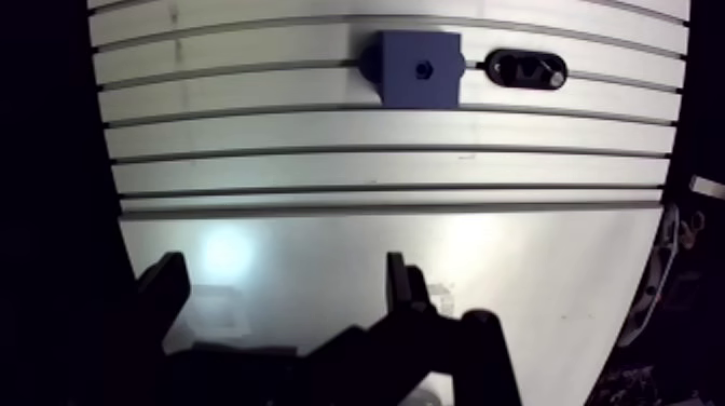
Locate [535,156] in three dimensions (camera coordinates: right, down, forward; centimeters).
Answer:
(22.4, -7.4, 48.6)

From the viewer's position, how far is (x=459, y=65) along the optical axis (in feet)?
1.216

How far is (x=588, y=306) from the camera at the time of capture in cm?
58.4

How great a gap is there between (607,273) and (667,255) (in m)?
0.116

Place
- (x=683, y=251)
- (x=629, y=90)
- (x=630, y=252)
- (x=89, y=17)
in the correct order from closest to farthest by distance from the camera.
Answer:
(x=89, y=17)
(x=629, y=90)
(x=630, y=252)
(x=683, y=251)

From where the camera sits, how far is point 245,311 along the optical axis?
0.567m

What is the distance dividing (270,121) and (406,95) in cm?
16.6

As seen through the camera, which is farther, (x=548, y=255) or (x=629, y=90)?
(x=548, y=255)

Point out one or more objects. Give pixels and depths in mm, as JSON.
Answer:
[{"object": "black oval holder", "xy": [493, 62], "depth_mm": 425}, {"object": "blue block", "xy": [397, 84], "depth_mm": 378}]

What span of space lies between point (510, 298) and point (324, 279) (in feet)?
0.893

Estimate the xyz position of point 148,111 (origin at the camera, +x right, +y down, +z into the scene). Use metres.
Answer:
(-0.257, -0.125, 0.448)

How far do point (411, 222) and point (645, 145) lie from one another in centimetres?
36.0

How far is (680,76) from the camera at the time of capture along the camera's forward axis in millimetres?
430

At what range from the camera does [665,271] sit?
537 mm

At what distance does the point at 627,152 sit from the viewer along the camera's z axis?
1.602 ft

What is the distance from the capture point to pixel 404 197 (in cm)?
50.9

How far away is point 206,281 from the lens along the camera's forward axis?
21.43 inches

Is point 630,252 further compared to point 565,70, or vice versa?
point 630,252
